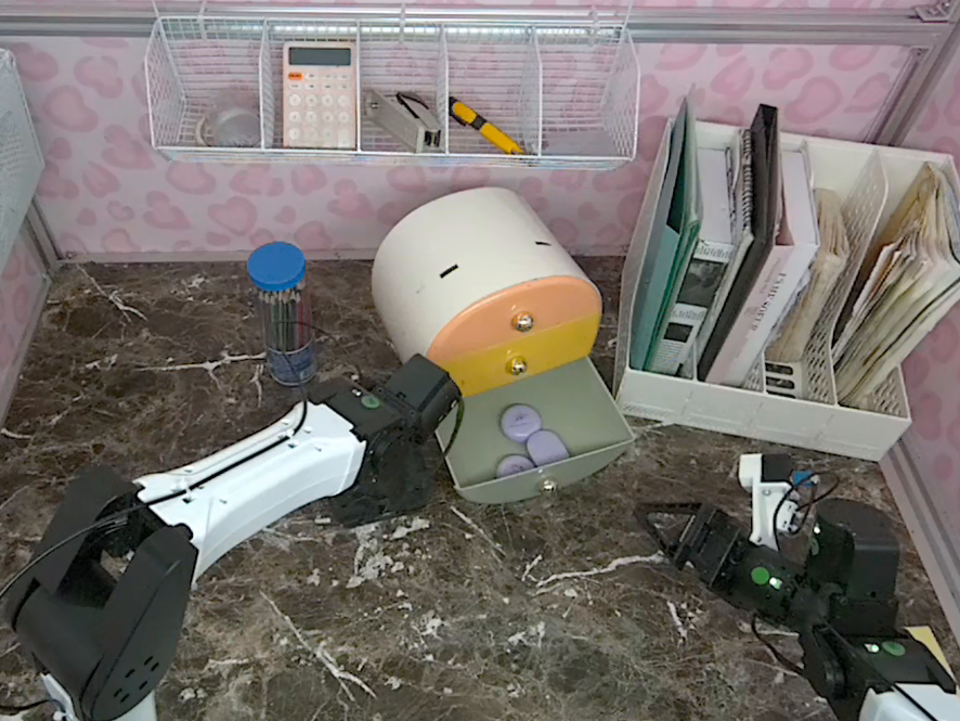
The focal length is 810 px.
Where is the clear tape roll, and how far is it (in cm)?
(238, 128), 99.6 cm
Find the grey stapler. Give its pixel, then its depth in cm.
(394, 111), 103.4 cm
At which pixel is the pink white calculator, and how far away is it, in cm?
(320, 84), 96.5 cm
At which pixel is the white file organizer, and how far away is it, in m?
(755, 286), 0.855 m
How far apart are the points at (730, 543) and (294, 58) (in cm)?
70.6
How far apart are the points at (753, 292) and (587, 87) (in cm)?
34.6
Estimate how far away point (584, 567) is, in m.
0.918
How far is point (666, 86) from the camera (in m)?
1.061
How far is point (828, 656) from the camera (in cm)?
62.8
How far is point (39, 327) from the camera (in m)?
1.185
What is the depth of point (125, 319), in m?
1.166
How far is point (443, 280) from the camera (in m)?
0.886
